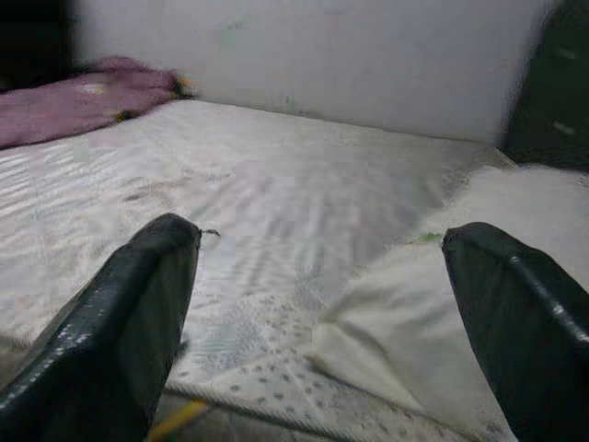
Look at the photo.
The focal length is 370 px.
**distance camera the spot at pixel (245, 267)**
53.0 cm

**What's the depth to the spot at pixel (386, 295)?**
38.5 cm

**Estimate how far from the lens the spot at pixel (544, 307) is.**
6.5 cm

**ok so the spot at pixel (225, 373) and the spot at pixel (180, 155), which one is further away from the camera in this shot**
The spot at pixel (180, 155)

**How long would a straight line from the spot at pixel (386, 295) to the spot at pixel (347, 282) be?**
14.7 cm

